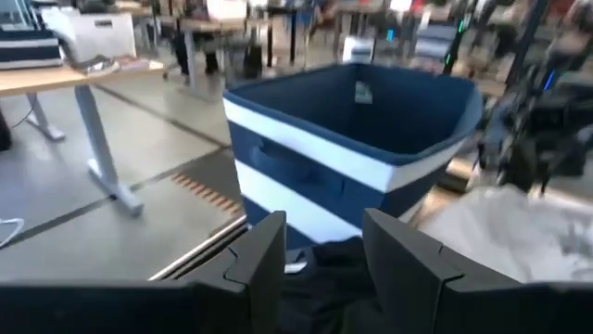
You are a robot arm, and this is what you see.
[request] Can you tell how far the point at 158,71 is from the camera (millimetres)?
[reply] about 1525 millimetres
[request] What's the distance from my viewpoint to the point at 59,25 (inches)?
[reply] about 56.6 inches
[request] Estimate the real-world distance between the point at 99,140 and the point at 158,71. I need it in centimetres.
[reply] about 61.8 centimetres
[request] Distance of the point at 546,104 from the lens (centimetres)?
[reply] about 45.0 centimetres
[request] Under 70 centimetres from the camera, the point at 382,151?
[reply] yes
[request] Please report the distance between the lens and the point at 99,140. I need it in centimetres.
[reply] about 176.5 centimetres
